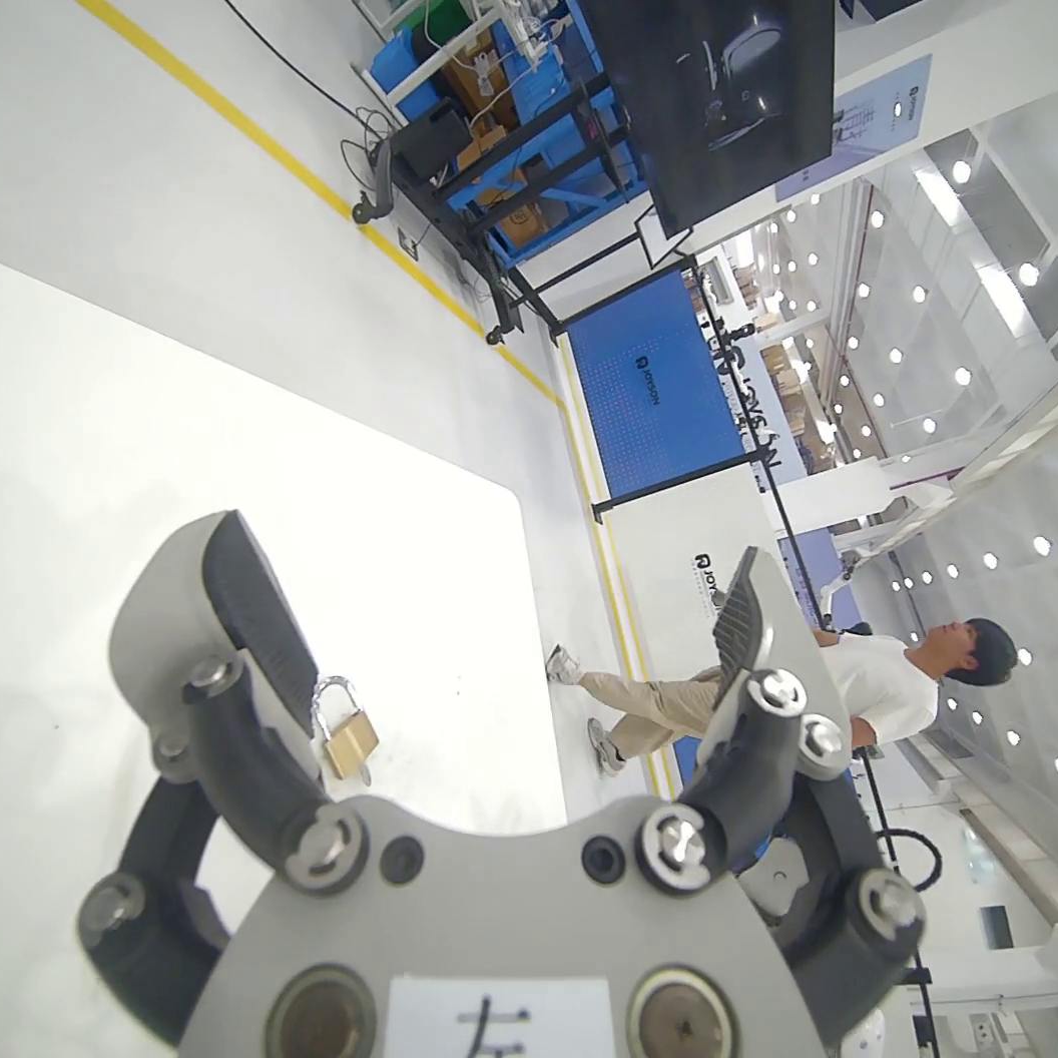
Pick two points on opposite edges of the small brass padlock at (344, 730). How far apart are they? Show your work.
Physical span ≈ 4.1 cm
Edges: (324, 740), (369, 719)
Span in the image = sqrt((369 - 324)^2 + (740 - 719)^2) = 50 px
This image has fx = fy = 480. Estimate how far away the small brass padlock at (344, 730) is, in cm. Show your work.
Depth = focal length * physical span / span in the image = 480 * 4.1 / 50 = 39.4 cm
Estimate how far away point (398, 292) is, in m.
1.98
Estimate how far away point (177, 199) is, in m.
1.17
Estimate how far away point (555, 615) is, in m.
2.46
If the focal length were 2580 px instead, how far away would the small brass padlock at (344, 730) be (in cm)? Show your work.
Depth = focal length * physical span / span in the image = 2580 * 4.1 / 50 = 211.6 cm
